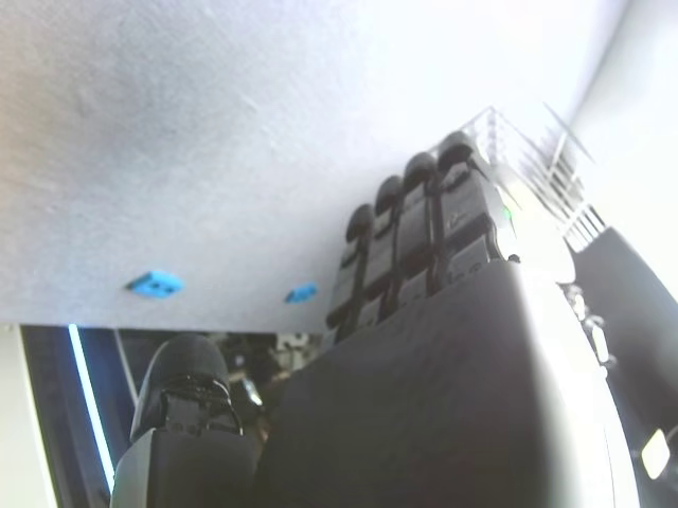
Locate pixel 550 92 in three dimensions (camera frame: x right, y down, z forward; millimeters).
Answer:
(216, -205, 399)

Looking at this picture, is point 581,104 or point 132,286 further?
point 581,104

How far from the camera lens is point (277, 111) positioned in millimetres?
233

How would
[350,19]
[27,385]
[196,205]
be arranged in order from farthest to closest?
[27,385] → [196,205] → [350,19]

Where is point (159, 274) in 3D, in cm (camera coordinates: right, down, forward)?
(-19.2, 0.4, 32.9)

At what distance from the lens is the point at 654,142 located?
416 millimetres

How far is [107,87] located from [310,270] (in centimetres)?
35.4

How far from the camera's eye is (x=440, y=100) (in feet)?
1.014

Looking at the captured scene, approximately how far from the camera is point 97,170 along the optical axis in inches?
8.12

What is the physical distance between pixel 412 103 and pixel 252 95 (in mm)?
141

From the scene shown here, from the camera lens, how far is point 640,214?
0.497 meters

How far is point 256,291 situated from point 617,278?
1.851 ft

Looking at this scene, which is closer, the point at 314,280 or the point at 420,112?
the point at 420,112

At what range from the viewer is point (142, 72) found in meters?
0.172

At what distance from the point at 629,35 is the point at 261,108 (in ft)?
1.319

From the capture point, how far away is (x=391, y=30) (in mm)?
223

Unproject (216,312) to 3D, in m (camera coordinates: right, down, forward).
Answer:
(-0.199, 0.058, 0.475)

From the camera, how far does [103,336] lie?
58.8 centimetres

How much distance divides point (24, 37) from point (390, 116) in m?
0.229

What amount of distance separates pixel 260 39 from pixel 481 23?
0.170m

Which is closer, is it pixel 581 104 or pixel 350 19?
pixel 350 19

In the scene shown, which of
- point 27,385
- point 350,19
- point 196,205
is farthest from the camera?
point 27,385

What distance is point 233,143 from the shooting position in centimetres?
23.8
